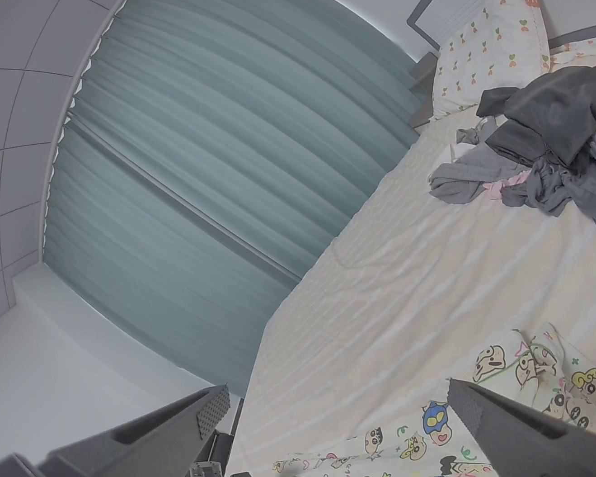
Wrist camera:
- Does the spot at (533, 146) fall at a range of less than 0.16 m from the camera? Return a boolean.
- False
- what depth is the spot at (519, 201) at
(Unit: meters)
- 0.29 m
- In this image, is the spot at (347, 142) over 0.8 m away from the camera? Return a boolean.
- True
